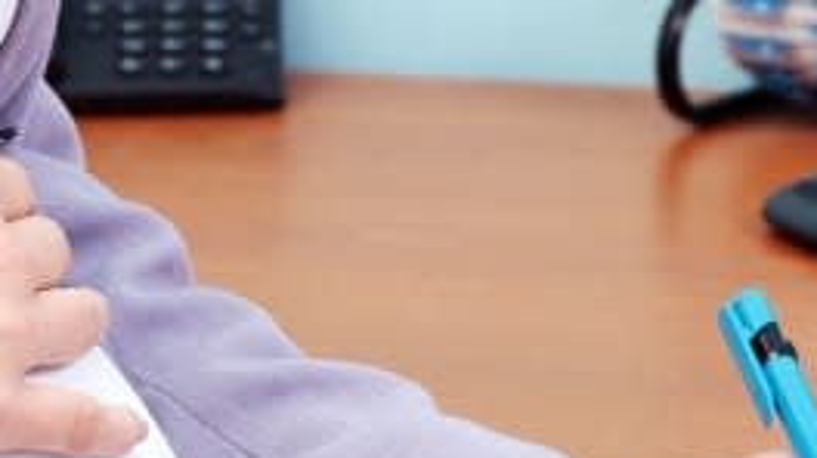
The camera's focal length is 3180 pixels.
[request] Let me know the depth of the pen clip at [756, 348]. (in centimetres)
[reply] 80.7 centimetres.
